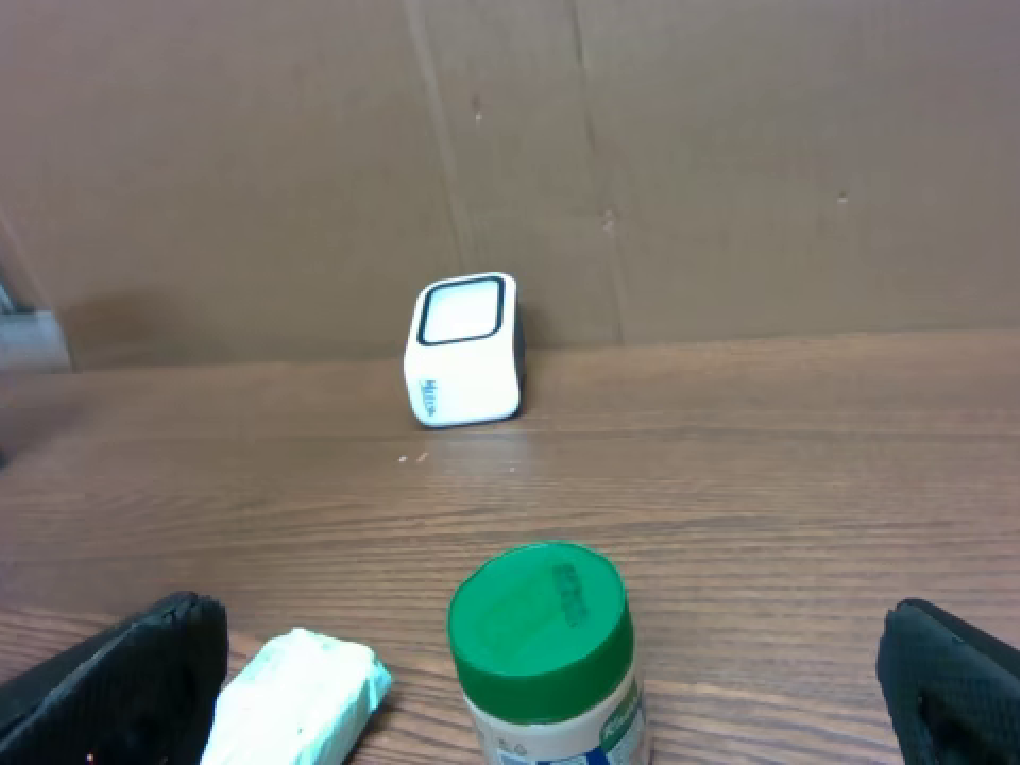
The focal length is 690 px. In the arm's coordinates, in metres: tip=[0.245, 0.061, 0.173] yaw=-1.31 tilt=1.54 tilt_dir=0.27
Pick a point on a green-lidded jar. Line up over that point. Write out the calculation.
Green-lidded jar: pixel (545, 647)
Going straight down, the gripper lands: below the picture
Offset right in the picture: about -0.023 m
Offset up in the picture: about 0.096 m
Picture right, in the arm's axes = (cos(yaw), sin(yaw)) = (cos(-1.31), sin(-1.31)) = (0.258, -0.966)
Picture up, in the arm's axes = (-sin(yaw), cos(yaw)) = (0.966, 0.258)
Move = offset right * picture right + offset up * picture up = -0.023 * (0.258, -0.966) + 0.096 * (0.966, 0.258) = (0.087, 0.047) m
Target = tip + move = (0.245, 0.061) + (0.087, 0.047) = (0.332, 0.108) m
Distance to move = sqrt(0.087^2 + 0.047^2) = 0.099 m
Already lined up (within 0.02 m)? 0.099 >= 0.02, so no
